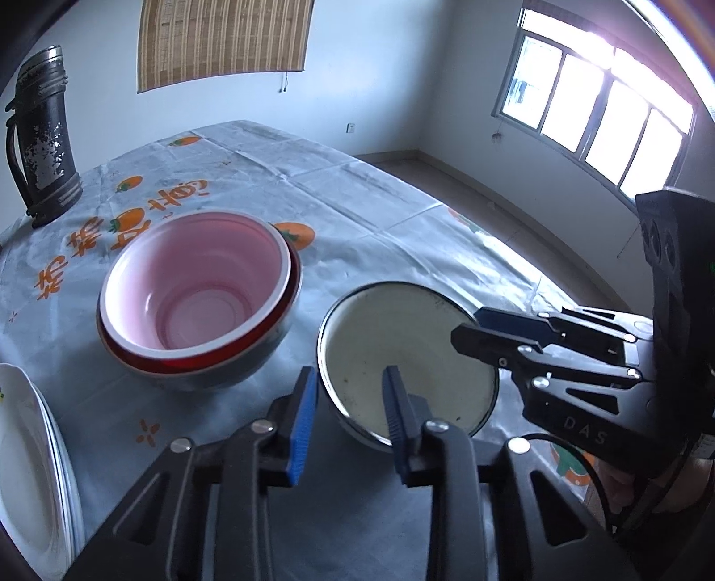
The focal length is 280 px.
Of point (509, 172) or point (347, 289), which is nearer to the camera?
point (347, 289)

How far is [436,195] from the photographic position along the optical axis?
236.3 centimetres

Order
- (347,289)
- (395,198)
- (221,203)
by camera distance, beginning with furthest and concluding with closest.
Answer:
(395,198) → (221,203) → (347,289)

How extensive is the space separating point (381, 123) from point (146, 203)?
8.895ft

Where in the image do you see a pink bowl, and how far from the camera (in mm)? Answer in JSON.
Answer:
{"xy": [197, 291], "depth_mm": 180}

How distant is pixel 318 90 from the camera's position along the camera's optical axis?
1.64 m

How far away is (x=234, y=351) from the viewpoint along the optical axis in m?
0.11

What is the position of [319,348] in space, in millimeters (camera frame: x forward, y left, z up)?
(131, 14, -21)

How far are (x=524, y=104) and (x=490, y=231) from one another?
1625 mm

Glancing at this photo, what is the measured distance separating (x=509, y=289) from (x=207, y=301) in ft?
0.98

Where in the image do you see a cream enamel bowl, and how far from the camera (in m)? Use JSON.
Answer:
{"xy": [416, 349], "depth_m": 0.183}

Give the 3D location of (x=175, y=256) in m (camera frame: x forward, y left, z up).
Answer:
(0.161, 0.121, 0.035)

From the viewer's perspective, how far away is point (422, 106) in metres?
2.44

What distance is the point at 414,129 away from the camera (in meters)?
2.64

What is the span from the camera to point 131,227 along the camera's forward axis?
0.24 m

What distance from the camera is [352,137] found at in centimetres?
221.1

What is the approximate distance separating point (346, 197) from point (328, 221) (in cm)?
7.0

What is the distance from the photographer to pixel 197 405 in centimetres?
14.3

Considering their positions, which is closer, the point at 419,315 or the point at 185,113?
the point at 419,315
